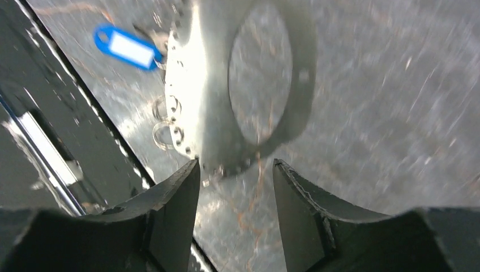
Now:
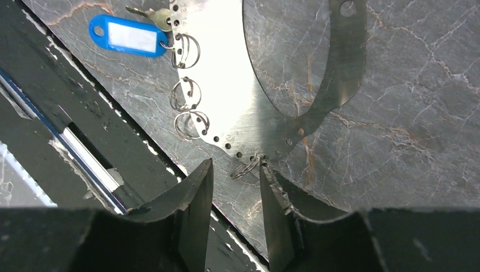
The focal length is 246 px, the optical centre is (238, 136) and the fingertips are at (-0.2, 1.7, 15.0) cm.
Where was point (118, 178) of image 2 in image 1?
[78, 172]
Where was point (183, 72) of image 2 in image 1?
[169, 90]
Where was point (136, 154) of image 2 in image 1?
[104, 151]
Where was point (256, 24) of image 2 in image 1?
[238, 67]
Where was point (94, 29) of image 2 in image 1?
[98, 34]
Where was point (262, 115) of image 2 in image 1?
[230, 138]
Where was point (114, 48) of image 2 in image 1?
[109, 53]
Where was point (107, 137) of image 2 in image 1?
[76, 130]
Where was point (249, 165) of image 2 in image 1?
[211, 176]
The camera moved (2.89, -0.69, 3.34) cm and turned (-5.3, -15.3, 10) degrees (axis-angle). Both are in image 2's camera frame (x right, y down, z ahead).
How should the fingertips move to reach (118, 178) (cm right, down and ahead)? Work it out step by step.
Match in image 1: (78, 172)
Lens distortion: small
With the camera's turn undone = (78, 172) rotated by (5.3, 15.3, -10) degrees = (166, 165)
Parallax in x = 166 − 118 = 48 px
Pixels from centre = 166 − 238 = -72 px
Depth = (focal length × move right − pixels from centre × move ahead) ÷ parallax = (246 × 2.89 − (-72) × 3.34) ÷ 48 = (710.94 − (-240.48)) ÷ 48 = 951.42 ÷ 48 = 19.8 cm
Right of the camera = (x − centre x) × depth ÷ focal length = (118 − 238) × 19.8 ÷ 246 = -9.7 cm
Down from the camera = (y − centre y) × depth ÷ focal length = (178 − 136) × 19.8 ÷ 246 = 3.4 cm
Offset = (right, down, depth) − fingertips = (-9.7, 3.4, 19.8) − (-0.2, 1.7, 15.0) = (-9.5, 1.7, 4.8) cm
Is that point where the fingertips would close? no
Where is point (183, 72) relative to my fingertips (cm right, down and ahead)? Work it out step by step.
Match in image 1: (169, 90)
Lens distortion: small
With the camera's turn undone = (169, 90) rotated by (5.3, 15.3, -10) degrees = (227, 75)
Parallax in x = 227 − 183 = 44 px
Pixels from centre = 227 − 238 = -11 px
Depth = (focal length × move right − pixels from centre × move ahead) ÷ parallax = (246 × 2.89 − (-11) × 3.34) ÷ 44 = (710.94 − (-36.74)) ÷ 44 = 747.68 ÷ 44 = 17.0 cm
Right of the camera = (x − centre x) × depth ÷ focal length = (183 − 238) × 17.0 ÷ 246 = -3.8 cm
Down from the camera = (y − centre y) × depth ÷ focal length = (72 − 136) × 17.0 ÷ 246 = -4.4 cm
Offset = (right, down, depth) − fingertips = (-3.8, -4.4, 17.0) − (-0.2, 1.7, 15.0) = (-3.6, -6.1, 2.0) cm
Is that point where the fingertips would close? no
